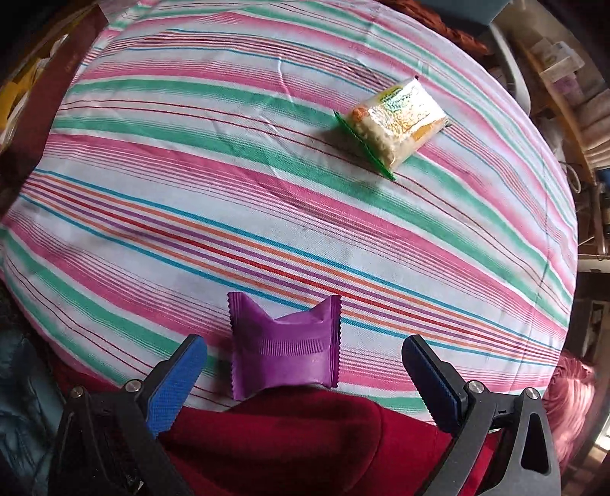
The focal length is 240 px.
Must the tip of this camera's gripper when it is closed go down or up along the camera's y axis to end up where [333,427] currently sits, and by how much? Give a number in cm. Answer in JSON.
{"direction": "down", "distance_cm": 4.8}

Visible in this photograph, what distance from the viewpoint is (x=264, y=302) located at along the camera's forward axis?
0.14 m

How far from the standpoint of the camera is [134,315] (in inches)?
4.82

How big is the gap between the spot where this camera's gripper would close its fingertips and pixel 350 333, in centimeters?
3.3

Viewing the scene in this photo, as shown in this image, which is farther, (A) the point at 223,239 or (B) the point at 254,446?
(A) the point at 223,239

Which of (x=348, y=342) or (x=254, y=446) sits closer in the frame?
(x=254, y=446)

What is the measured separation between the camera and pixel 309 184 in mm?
141

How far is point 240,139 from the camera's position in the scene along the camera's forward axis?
0.440 feet

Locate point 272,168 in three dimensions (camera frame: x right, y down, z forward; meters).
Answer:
(-0.020, -0.062, 0.138)

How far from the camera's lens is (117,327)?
120 millimetres

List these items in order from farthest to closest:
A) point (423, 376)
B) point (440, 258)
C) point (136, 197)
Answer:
point (440, 258) → point (136, 197) → point (423, 376)

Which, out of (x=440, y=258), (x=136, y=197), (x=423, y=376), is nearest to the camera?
(x=423, y=376)

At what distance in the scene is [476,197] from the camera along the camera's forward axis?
0.16 meters

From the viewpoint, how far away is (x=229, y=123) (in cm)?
13.3

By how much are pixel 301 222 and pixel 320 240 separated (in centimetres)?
1.6

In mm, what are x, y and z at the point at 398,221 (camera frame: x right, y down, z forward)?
(65, -32, 151)

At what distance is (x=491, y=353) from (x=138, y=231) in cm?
32.2

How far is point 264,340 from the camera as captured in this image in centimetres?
10.4

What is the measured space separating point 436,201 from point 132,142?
0.772 ft

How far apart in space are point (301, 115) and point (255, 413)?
19.9 cm

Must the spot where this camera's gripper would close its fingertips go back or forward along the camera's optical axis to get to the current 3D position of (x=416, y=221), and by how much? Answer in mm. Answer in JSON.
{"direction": "forward", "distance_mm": 24}

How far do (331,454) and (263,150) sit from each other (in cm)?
18.0

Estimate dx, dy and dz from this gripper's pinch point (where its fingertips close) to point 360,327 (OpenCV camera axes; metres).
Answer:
(0.036, 0.002, 0.017)

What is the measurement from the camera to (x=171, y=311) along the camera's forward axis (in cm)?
12.7

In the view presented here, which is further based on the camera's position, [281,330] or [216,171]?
[216,171]

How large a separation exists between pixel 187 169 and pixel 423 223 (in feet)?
0.55

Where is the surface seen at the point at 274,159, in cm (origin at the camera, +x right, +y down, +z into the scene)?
(-1.9, -6.9, 13.8)
